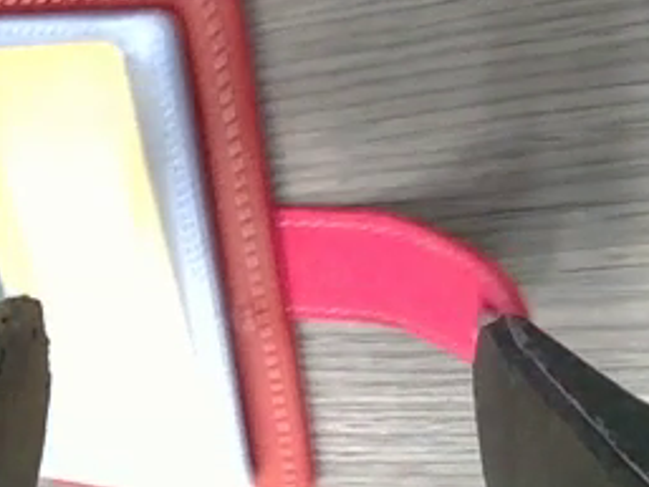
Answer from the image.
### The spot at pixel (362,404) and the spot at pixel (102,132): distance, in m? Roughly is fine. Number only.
0.07

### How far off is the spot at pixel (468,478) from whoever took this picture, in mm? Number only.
202

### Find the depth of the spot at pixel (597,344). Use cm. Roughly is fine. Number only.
18

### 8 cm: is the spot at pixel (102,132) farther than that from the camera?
yes

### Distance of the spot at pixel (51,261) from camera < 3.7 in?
no

